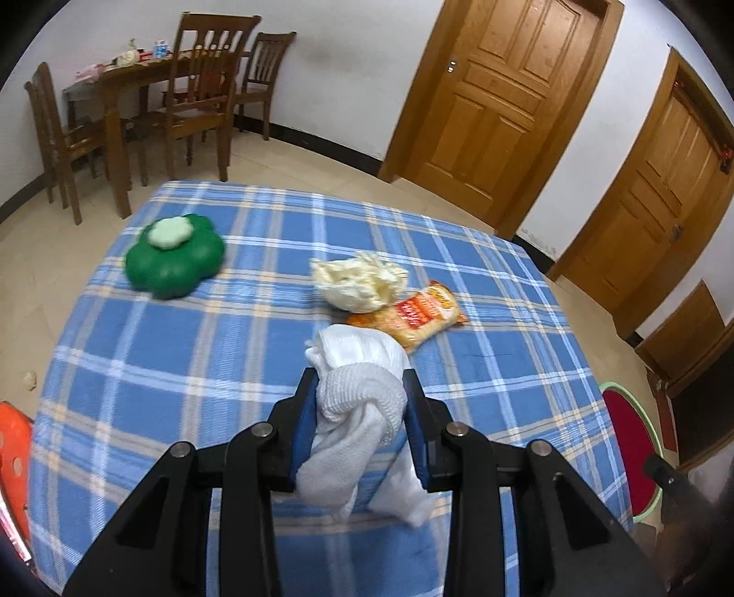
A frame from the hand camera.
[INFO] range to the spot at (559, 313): 0.33 meters.
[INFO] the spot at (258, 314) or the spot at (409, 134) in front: The spot at (258, 314).
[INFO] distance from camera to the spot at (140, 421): 0.12 meters.
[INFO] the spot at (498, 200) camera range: 1.70 meters.
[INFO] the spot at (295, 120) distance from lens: 1.74 meters.
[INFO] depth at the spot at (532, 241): 1.57 meters.
